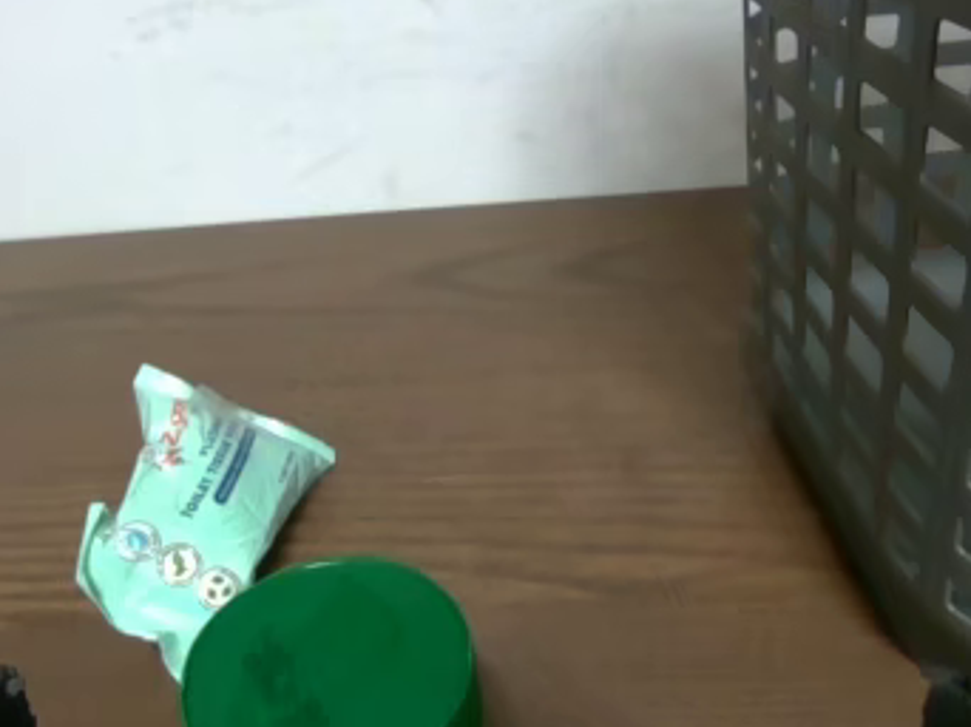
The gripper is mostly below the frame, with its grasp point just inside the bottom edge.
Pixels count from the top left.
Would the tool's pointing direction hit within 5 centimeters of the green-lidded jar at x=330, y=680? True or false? False.
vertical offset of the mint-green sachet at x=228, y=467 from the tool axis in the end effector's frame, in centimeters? down 10.1
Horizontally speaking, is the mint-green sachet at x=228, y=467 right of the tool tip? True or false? False.
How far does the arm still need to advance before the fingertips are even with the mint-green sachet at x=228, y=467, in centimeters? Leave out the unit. 22.1
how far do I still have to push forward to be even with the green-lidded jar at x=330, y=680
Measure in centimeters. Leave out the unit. 8.4
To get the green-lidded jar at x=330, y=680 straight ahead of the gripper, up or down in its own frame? down
